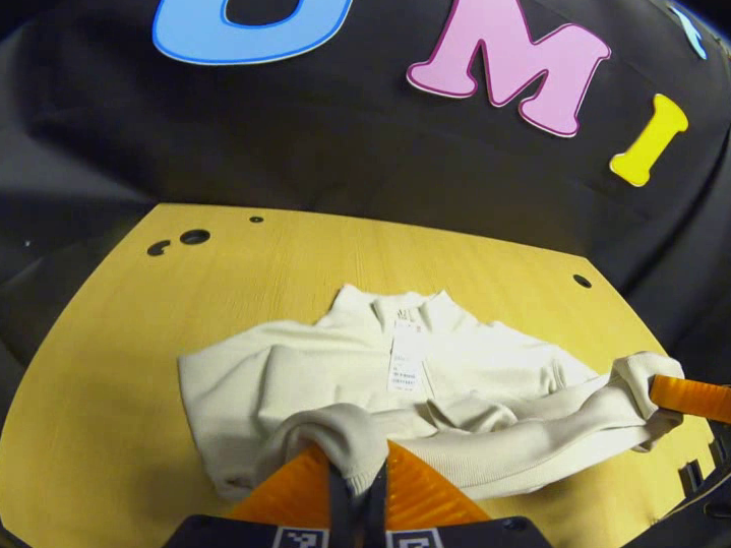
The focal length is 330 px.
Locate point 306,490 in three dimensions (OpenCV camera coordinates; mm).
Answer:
(-18, 76, 79)

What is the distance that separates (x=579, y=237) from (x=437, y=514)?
2.599 ft

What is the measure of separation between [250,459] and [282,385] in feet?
0.310

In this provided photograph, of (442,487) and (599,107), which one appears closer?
(442,487)

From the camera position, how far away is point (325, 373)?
0.342 metres

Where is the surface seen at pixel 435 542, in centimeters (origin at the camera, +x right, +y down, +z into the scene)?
(1.7, 7.2, 5.1)

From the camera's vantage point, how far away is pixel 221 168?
1.783ft

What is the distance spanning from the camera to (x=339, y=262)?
546 mm

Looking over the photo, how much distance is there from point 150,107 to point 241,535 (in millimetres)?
637

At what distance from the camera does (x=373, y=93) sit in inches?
16.86

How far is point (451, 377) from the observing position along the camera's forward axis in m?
0.364

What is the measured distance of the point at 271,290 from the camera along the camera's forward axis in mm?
461

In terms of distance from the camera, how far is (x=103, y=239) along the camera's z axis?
1.538 feet

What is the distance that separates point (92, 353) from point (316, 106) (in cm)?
51.6

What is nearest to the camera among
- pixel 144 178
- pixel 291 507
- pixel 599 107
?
pixel 291 507

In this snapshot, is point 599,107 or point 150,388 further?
point 599,107

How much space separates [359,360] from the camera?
36.7cm
